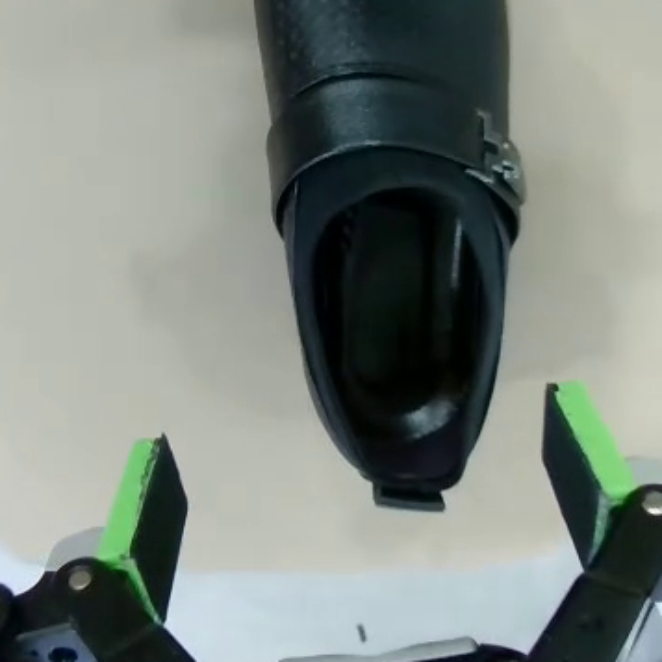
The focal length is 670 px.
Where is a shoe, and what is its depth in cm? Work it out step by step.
Position in the image: (381, 2)
Opposite edges: (270, 163), (506, 138)
Size in the image = √((506 − 270)² + (163 − 138)²) = 237 px
True size ≈ 7.2 cm
Depth = focal length × true size ÷ size in the image = 670 × 7.2 ÷ 237 = 20.4 cm
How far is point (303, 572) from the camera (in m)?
0.36
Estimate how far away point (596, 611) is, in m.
0.07
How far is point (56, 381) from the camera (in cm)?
32.6
